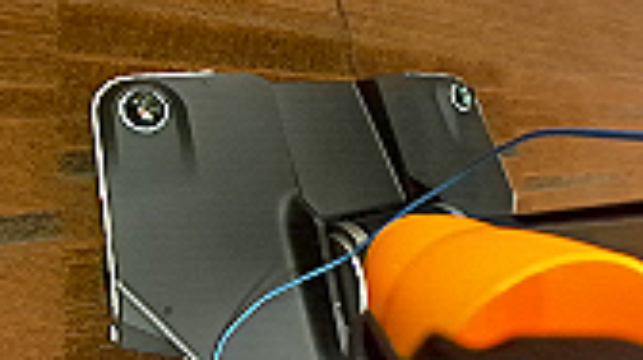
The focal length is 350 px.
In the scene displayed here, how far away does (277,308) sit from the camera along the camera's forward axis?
1.305ft

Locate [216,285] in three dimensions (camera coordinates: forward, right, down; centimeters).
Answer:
(38.9, -11.7, 11.8)

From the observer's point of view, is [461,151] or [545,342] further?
[461,151]

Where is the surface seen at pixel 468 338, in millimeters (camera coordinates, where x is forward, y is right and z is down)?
(173, 74, 79)

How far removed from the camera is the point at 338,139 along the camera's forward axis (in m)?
0.57

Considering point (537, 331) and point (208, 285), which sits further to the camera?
point (208, 285)

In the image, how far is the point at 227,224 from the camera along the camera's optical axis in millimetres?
415

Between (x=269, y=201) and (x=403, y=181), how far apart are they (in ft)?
0.77

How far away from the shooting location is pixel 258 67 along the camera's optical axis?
673mm

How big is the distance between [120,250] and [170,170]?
10.4 cm

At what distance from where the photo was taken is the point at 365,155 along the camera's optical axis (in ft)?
1.88

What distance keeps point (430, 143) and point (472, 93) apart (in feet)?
0.52

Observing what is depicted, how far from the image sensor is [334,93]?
60.6 centimetres

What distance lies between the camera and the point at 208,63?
0.68 metres

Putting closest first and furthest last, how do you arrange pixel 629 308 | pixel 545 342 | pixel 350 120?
1. pixel 545 342
2. pixel 629 308
3. pixel 350 120

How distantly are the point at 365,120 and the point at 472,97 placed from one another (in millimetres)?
230

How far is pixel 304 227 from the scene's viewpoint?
419 millimetres

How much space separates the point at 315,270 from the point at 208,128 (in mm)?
225

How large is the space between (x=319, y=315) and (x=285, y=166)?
19.2 centimetres

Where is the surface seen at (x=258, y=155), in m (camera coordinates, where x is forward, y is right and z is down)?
(0.459, -0.083, -0.033)

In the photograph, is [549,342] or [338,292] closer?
[549,342]

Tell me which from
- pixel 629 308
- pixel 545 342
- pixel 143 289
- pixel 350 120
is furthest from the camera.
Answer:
pixel 350 120

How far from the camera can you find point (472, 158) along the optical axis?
2.063 feet
